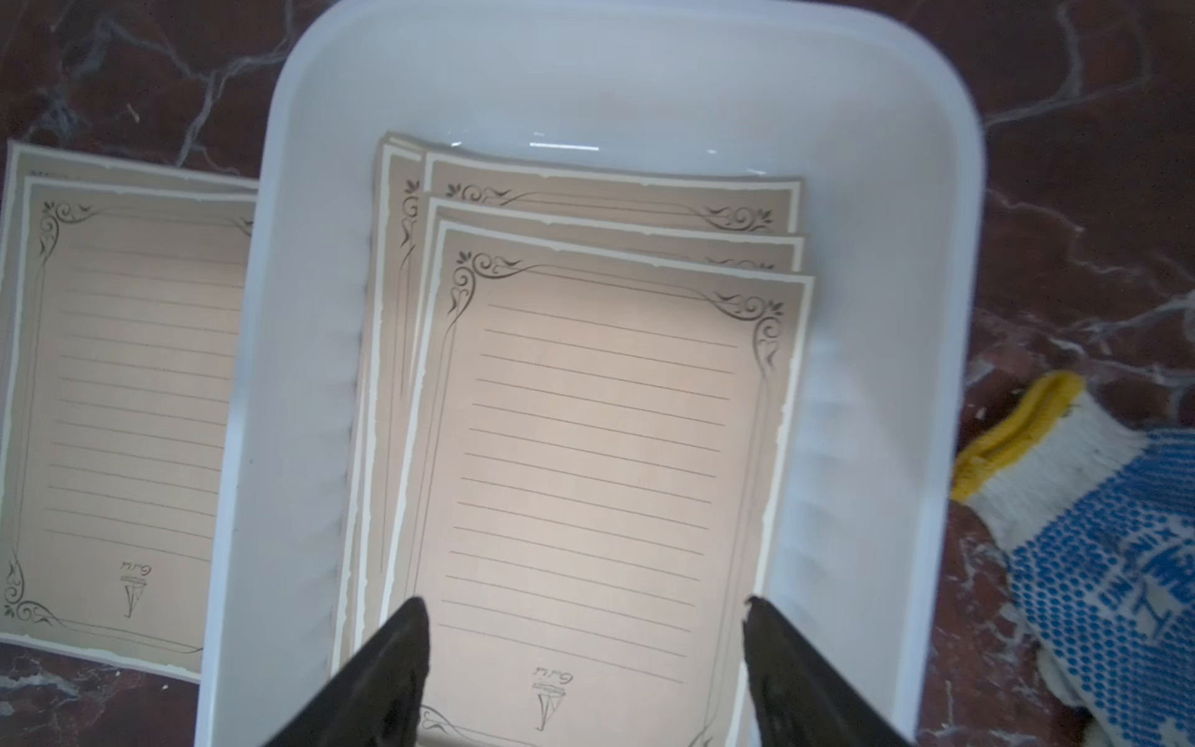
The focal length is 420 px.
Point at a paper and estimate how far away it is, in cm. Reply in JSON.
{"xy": [607, 375], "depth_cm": 21.1}
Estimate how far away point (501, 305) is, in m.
0.216
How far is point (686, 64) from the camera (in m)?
0.164
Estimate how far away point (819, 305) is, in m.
0.193
